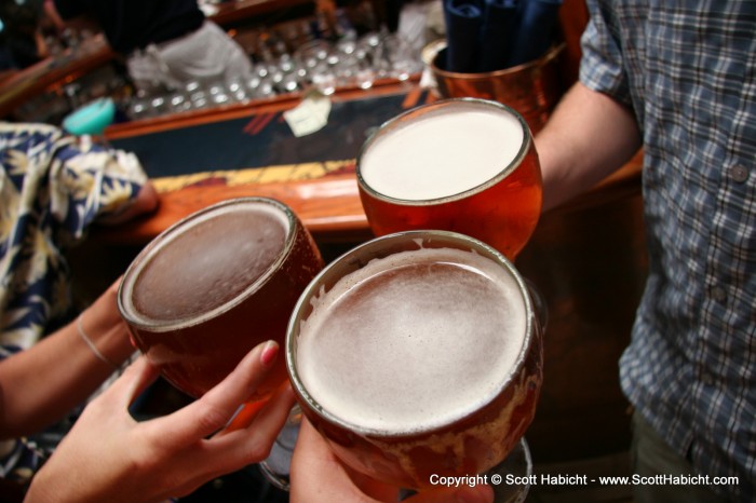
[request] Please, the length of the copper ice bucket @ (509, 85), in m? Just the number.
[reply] 0.21
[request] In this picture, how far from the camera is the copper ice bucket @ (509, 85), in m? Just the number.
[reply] 1.22
